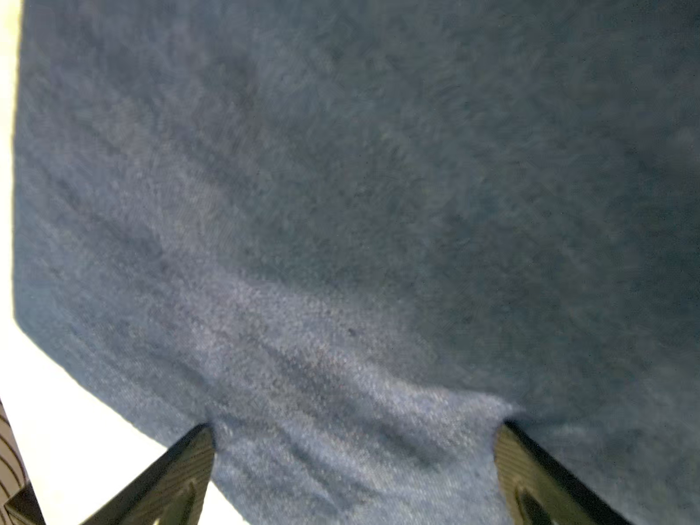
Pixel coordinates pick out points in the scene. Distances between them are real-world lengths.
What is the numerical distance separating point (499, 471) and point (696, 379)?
0.057 metres

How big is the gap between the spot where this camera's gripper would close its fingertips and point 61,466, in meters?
0.299

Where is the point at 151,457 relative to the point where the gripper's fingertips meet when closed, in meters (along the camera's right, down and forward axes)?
(-0.127, 0.064, 0.094)

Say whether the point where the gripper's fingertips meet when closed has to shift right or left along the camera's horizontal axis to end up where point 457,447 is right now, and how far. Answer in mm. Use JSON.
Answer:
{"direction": "right", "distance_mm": 41}

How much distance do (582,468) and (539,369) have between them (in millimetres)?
37

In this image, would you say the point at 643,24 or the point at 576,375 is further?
the point at 576,375

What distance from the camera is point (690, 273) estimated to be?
0.069 m

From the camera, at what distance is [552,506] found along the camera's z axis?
67 mm

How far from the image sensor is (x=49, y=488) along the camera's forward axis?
0.265m

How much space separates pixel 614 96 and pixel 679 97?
1.2cm

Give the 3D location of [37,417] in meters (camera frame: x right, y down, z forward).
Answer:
(-0.237, 0.109, 0.221)

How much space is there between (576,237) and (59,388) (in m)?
0.289

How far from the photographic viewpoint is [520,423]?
0.095 meters

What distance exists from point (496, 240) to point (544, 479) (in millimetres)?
56

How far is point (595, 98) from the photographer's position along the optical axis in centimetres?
6.7

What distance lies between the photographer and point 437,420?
0.358 feet

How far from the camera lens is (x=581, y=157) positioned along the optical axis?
71mm

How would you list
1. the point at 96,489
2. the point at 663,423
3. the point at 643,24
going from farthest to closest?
the point at 96,489, the point at 663,423, the point at 643,24

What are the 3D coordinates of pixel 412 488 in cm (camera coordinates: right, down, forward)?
(2.7, 9.0, 12.3)

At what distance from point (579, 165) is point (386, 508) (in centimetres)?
14.6

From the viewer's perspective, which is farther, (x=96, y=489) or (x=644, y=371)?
(x=96, y=489)

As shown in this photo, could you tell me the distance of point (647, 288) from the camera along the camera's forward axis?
7.2 cm

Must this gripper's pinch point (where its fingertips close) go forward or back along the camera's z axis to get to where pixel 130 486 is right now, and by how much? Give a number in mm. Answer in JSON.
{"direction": "back", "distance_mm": 27}

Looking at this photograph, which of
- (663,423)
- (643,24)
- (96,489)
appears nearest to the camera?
(643,24)

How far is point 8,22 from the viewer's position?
10.6 centimetres

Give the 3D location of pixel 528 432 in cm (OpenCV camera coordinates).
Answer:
(5.9, 5.2, 9.5)
